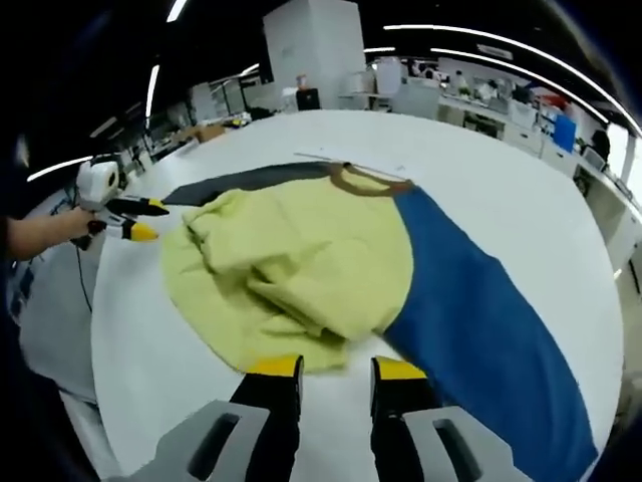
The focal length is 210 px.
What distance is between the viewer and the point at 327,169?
0.341 metres

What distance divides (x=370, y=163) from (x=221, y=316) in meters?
0.346

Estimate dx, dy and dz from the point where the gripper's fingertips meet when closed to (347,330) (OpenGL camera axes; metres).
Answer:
(-0.001, 0.007, -0.009)

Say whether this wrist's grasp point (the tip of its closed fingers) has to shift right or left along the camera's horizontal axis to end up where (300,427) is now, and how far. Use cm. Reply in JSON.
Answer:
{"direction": "left", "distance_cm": 3.2}

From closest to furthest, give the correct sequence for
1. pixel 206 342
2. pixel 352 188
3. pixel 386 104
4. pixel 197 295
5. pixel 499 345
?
pixel 499 345
pixel 206 342
pixel 197 295
pixel 352 188
pixel 386 104

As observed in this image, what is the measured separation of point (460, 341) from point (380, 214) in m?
0.166

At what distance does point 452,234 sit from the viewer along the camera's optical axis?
0.684 ft

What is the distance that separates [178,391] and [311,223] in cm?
22.7

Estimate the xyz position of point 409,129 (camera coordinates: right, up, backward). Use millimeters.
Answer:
(246, 404, -550)

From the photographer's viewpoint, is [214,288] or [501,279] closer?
[501,279]

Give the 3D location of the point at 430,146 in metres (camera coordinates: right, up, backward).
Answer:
(0.242, 0.272, -0.429)

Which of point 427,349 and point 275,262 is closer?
point 427,349

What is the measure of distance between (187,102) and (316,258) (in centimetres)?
626.0

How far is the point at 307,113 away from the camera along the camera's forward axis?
953 millimetres

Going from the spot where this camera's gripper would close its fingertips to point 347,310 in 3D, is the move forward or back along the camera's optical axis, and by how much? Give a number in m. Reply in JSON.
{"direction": "forward", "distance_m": 0.022}

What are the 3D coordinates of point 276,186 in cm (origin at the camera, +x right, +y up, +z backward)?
(-9.1, 11.7, -32.9)

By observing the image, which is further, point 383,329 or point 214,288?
point 214,288

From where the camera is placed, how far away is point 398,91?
4.483 ft

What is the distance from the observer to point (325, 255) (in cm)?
18.2

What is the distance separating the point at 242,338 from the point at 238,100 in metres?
6.127

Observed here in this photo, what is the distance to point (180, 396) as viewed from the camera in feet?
0.389

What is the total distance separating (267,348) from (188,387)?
0.281 ft

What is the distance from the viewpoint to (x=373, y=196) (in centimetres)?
27.2

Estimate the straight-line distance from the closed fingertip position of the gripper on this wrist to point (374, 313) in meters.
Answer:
0.032

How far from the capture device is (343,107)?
2.346 m

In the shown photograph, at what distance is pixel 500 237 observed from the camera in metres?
0.203

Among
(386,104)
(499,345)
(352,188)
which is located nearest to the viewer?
(499,345)
